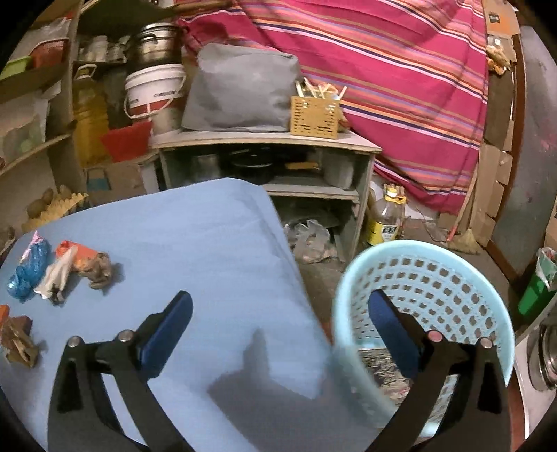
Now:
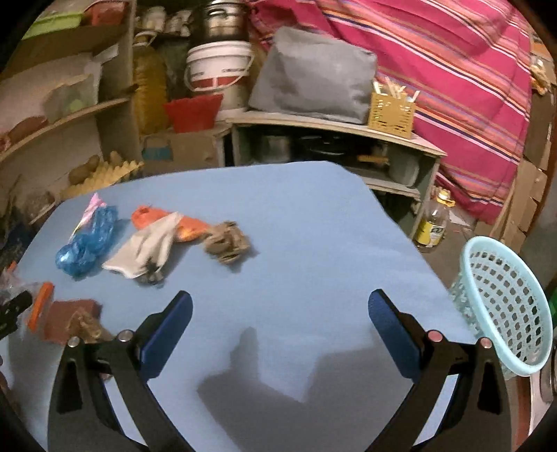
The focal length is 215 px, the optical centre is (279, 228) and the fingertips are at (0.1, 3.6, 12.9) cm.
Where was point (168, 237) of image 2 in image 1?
[66, 267]
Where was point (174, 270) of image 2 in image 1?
[71, 292]
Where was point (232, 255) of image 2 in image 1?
[99, 281]
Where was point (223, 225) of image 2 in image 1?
[95, 256]
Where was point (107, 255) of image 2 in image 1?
[39, 281]
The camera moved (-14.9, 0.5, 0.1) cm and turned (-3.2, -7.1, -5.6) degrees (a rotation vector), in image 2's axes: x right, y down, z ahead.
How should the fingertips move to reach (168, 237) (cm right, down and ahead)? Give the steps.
In image 1: (66, 267)
Lens distortion: too large to triangulate
Depth ~ 21.2 cm
Right of the camera ~ -12.1 cm
Down from the camera ~ 1.1 cm
From the fingertips = (right, down, depth) - fingertips = (-12.1, 1.1, 21.2) - (0.1, 3.6, 12.9) = (-12.2, -2.5, 8.3) cm
Is that point where the fingertips would close? no
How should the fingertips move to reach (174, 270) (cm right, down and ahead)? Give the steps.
In image 1: (71, 292)
Lens distortion: too large to triangulate
Depth ~ 21.1 cm
Right of the camera ~ -11.5 cm
Down from the camera ~ 4.6 cm
From the fingertips = (right, down, depth) - fingertips = (-11.5, 4.6, 21.1) - (0.1, 3.6, 12.9) = (-11.6, 1.0, 8.2) cm
Is that point where the fingertips would close? no
